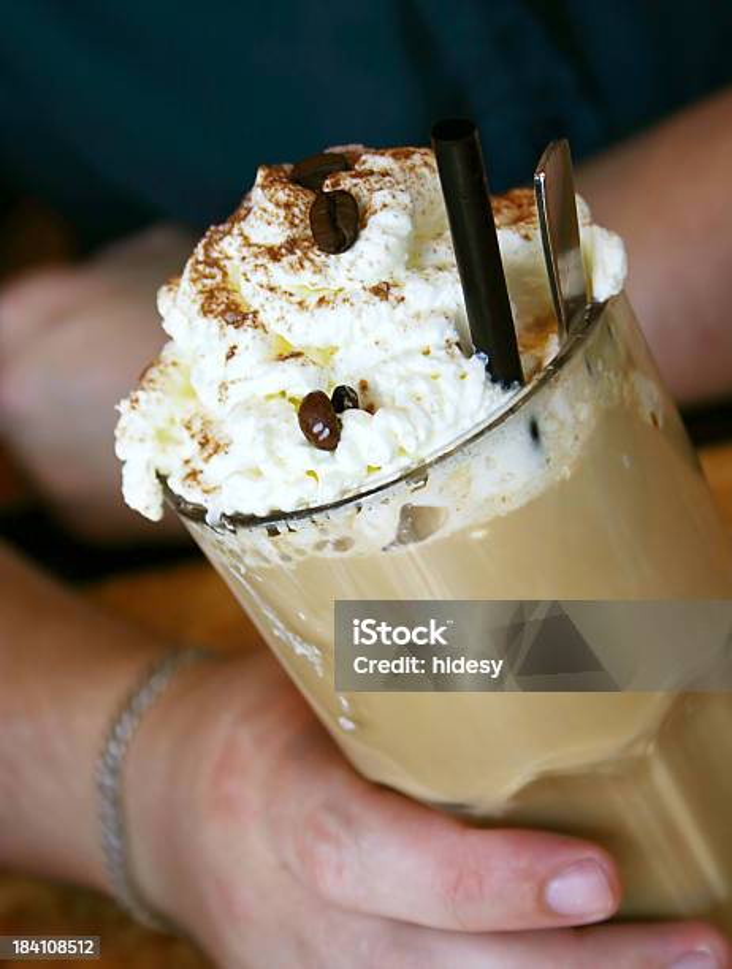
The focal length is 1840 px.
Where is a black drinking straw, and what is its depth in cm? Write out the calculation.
Pixel: (477, 247)
Endpoints: (449, 121), (506, 383)
Size in pixels = sqrt((506 - 449)**2 + (383 - 121)**2) = 268 px
Real size ~ 4.4 cm
Distance from the camera = focal length * real size / size in pixels = 1840 * 4.4 / 268 = 30.2 cm
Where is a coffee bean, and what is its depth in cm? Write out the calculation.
Pixel: (335, 220)
Endpoints: (335, 192), (335, 254)
Size in pixels = 254 - 192 = 62 px
Real size ~ 1.1 cm
Distance from the camera = focal length * real size / size in pixels = 1840 * 1.1 / 62 = 32.6 cm
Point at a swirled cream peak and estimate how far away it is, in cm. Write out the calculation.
Pixel: (327, 342)
Endpoints: (122, 456), (583, 205)
Size in pixels = sqrt((583 - 122)**2 + (456 - 205)**2) = 525 px
Real size ~ 9.4 cm
Distance from the camera = focal length * real size / size in pixels = 1840 * 9.4 / 525 = 32.9 cm
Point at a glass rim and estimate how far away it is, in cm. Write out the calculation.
Pixel: (427, 463)
Endpoints: (214, 529), (620, 295)
Size in pixels = sqrt((620 - 214)**2 + (529 - 295)**2) = 469 px
Real size ~ 8.1 cm
Distance from the camera = focal length * real size / size in pixels = 1840 * 8.1 / 469 = 31.8 cm
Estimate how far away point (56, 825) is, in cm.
46.6
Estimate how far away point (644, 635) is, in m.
0.341
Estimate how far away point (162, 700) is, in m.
0.454
